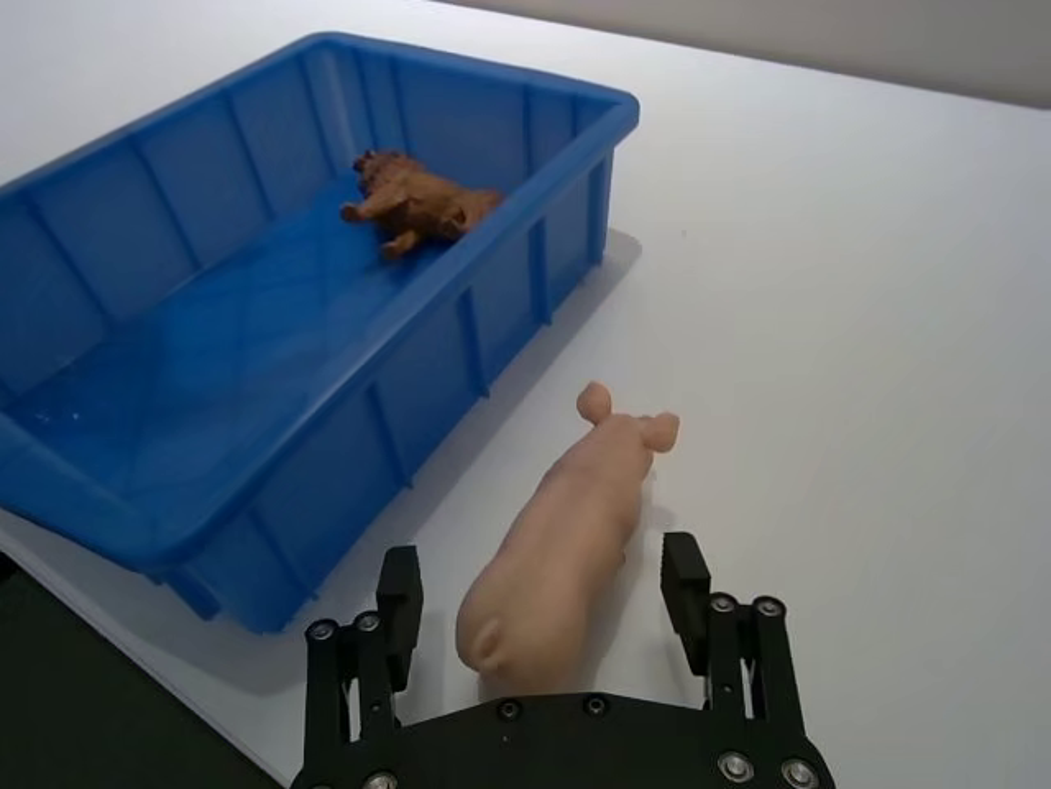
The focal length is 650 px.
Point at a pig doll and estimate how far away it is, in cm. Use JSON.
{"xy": [527, 607], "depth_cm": 14.3}
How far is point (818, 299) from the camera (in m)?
0.278
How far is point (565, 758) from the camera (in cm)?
10.2
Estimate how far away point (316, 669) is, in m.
0.137
